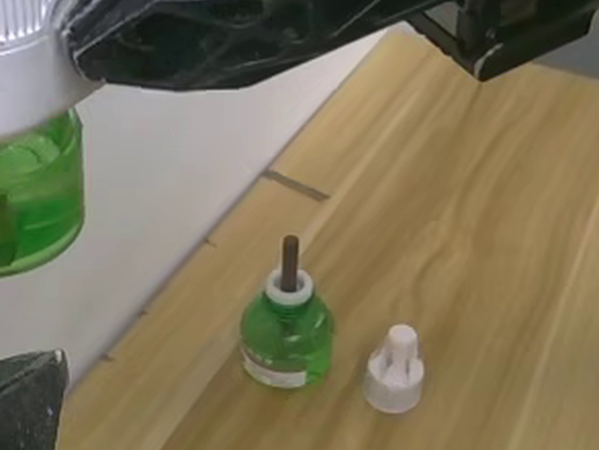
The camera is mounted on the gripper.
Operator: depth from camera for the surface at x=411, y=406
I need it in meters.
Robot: 0.364
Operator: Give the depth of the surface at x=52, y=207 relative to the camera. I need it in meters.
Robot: 0.174
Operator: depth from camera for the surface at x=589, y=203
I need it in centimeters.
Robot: 48.7
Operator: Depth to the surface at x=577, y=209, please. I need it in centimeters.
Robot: 48.2
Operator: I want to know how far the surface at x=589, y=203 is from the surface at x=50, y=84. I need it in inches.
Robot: 16.2
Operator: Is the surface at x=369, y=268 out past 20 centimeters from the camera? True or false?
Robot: true
